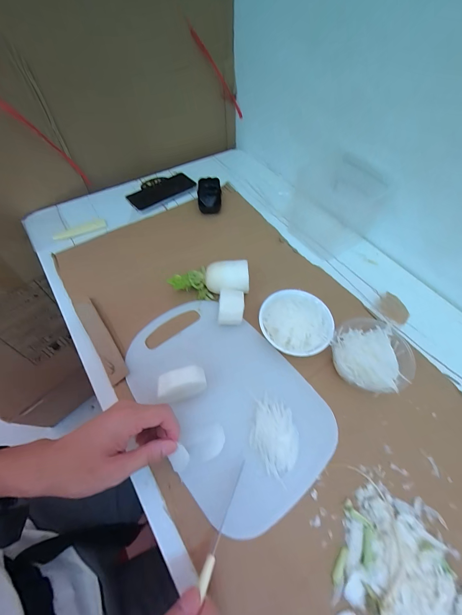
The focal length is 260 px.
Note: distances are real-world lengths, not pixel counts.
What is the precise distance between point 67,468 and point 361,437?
0.35 metres

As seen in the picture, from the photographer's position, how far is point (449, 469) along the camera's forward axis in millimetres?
345

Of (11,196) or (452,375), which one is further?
(11,196)

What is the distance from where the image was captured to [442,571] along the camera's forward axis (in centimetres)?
28.0

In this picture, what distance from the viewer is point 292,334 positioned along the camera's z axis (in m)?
0.39

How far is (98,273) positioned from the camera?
19.90 inches

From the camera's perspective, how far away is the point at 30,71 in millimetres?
406

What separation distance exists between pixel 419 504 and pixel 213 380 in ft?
0.97

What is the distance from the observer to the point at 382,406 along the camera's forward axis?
0.39 metres

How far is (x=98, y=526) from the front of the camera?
437 mm

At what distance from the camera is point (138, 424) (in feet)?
0.88

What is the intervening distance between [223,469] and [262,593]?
0.397 feet

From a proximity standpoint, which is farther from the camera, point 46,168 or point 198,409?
point 46,168

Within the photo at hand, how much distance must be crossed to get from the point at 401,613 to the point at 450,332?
43.4 cm

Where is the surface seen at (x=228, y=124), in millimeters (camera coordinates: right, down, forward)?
(-6, -560, 808)

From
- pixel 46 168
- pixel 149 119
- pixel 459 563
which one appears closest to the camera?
pixel 459 563

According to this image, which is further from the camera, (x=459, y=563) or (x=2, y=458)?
(x=459, y=563)

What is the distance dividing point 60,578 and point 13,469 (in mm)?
232

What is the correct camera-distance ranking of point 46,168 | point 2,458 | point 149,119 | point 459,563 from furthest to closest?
1. point 46,168
2. point 149,119
3. point 459,563
4. point 2,458

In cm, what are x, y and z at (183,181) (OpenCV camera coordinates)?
(-12.0, -31.8, 66.3)

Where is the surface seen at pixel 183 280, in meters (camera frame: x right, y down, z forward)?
(-0.080, -0.047, 0.448)

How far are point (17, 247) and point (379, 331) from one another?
754 mm

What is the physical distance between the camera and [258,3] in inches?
19.55
